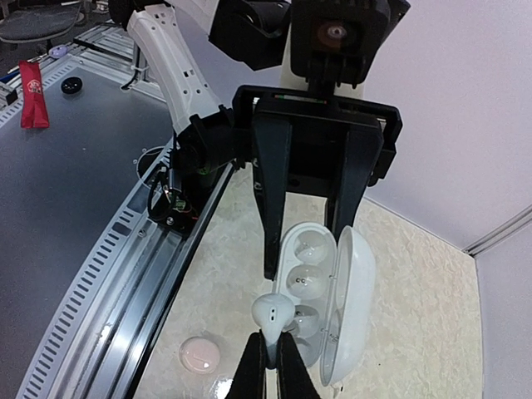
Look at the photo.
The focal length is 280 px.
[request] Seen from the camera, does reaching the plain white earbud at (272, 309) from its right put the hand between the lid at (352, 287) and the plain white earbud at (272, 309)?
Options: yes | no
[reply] yes
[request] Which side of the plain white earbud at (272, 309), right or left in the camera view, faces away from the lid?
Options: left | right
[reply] left
